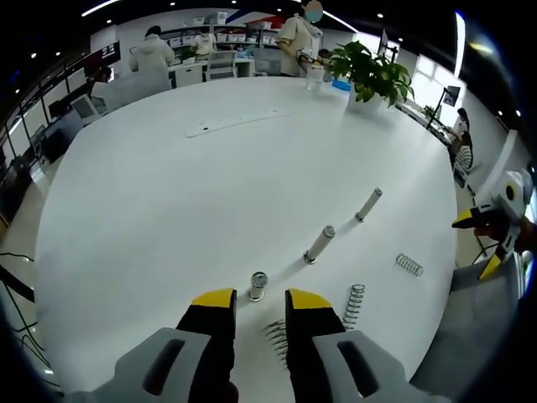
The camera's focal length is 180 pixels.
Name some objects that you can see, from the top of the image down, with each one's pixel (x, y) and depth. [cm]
- office chair: [221, 65], 203.1 cm
- white desk: [244, 67], 231.1 cm
- blue object: [341, 85], 97.6 cm
- white plastic strip: [205, 128], 36.4 cm
- white desk: [170, 198], 22.9 cm
- silver metal cylinder: [360, 216], 22.9 cm
- silver metal cylinder: [310, 256], 18.2 cm
- metal coil spring: [357, 290], 16.8 cm
- silver metal cylinder: [255, 293], 13.7 cm
- metal coil spring: [275, 332], 13.9 cm

